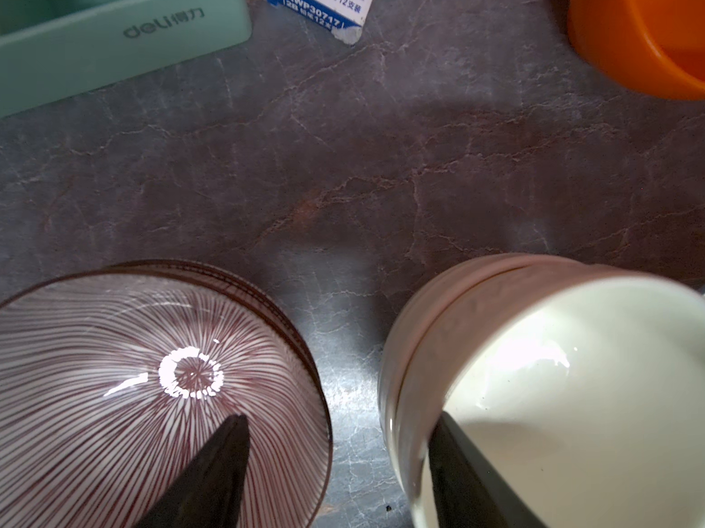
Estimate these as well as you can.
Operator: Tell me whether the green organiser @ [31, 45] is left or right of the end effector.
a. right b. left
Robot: b
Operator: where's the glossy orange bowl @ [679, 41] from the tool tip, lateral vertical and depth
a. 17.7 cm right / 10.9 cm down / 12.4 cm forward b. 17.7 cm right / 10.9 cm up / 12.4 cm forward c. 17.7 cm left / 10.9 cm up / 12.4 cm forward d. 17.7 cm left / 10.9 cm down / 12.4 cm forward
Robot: b
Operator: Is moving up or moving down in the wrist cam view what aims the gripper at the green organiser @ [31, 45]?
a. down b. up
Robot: b
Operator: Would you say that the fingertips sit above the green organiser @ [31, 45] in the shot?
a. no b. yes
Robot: a
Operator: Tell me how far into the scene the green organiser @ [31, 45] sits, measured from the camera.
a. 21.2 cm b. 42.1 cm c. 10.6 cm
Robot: c
